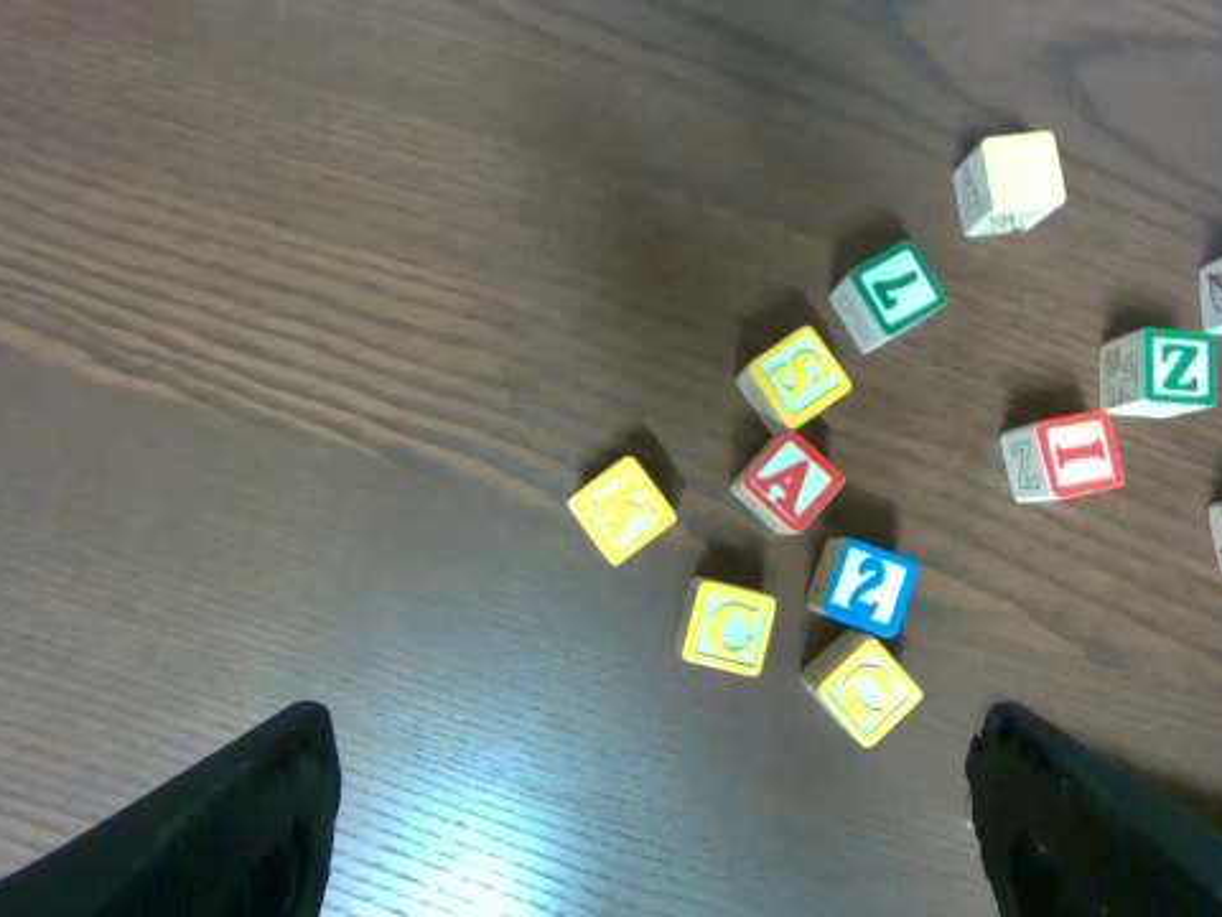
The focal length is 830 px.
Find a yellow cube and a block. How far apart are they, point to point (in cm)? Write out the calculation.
Yellow cube: pixel (622, 508), depth ≈ 30.5 cm
Block: pixel (1006, 179), depth ≈ 32.5 cm
Difference in the image plane ≈ 19.8 cm
Depth difference = 32.5 − 30.5 = 2.0 cm
Distance = √(difference in the image plane² + depth difference²) = √(19.8² + 2.0²) = 19.9 cm
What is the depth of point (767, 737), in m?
0.329
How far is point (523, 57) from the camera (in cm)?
35.1
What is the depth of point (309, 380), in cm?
33.3
